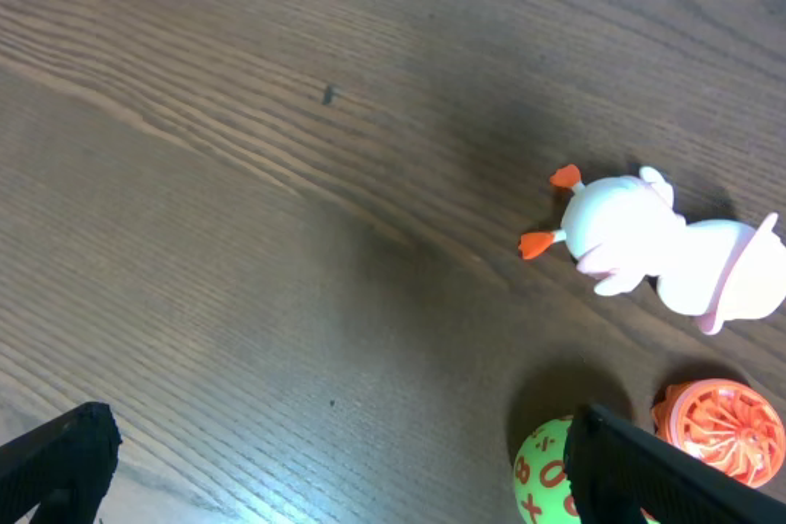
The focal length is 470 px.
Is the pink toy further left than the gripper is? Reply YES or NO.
NO
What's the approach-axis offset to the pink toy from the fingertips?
Approx. 5.3 inches
